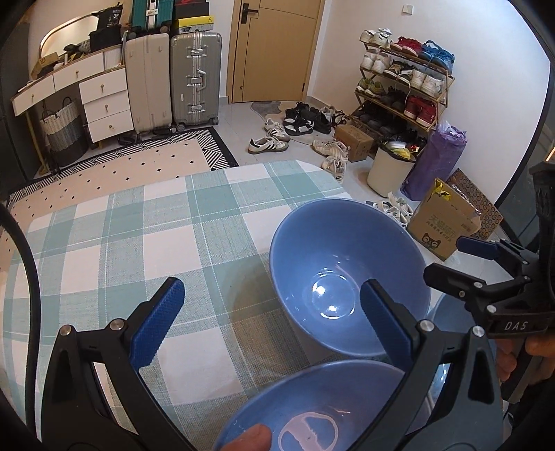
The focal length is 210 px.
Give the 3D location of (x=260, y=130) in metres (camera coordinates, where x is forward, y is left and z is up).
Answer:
(1.995, 0.116, 0.872)

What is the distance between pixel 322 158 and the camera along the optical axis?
1795 millimetres

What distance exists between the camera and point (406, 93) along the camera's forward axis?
4.578ft

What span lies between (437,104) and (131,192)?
1987 mm

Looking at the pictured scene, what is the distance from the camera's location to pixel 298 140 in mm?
1957

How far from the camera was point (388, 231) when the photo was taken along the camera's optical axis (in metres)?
0.266

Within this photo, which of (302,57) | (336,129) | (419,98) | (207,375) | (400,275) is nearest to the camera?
(207,375)

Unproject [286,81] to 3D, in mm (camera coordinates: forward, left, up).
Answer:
(2535, -197, 1929)

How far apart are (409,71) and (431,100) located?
30.8 cm

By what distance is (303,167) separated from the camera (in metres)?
0.514

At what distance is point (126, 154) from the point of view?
1459mm

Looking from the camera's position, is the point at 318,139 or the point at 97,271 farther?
the point at 318,139

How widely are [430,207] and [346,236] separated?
3.951 feet

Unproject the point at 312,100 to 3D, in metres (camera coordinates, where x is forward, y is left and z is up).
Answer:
(2.867, -0.620, 1.817)

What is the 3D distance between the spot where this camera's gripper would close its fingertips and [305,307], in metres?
0.159

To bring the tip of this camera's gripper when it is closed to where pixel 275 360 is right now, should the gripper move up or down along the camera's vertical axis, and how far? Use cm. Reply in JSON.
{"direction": "down", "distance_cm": 14.4}

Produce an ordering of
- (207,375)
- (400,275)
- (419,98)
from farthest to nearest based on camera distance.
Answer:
(419,98) → (400,275) → (207,375)

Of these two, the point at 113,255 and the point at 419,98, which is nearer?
the point at 113,255

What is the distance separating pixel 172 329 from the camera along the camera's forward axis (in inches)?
8.93

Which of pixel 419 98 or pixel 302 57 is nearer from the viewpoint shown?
pixel 419 98

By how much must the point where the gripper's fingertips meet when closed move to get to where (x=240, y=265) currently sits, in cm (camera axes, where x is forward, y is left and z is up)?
(18.2, 4.8, -3.6)

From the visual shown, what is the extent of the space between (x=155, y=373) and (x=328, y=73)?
3251 millimetres

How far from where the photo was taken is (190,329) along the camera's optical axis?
23.4cm

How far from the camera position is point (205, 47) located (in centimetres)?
126.0

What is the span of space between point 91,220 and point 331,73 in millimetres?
3065

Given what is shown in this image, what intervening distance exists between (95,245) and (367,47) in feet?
7.981

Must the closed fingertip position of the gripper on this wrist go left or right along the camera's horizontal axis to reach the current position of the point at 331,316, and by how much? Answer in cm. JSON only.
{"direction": "right", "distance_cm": 8.0}
